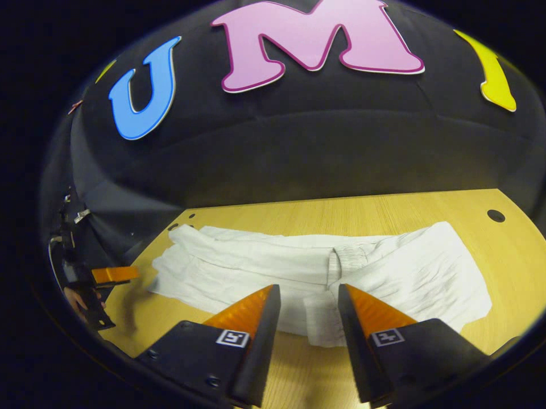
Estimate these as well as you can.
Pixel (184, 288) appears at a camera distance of 11.5 inches.
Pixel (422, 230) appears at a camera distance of 8.4 inches.
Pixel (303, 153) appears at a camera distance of 14.9 inches.
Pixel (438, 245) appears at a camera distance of 6.8 inches.
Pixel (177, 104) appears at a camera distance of 13.3 inches.
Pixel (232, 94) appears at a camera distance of 12.0 inches.
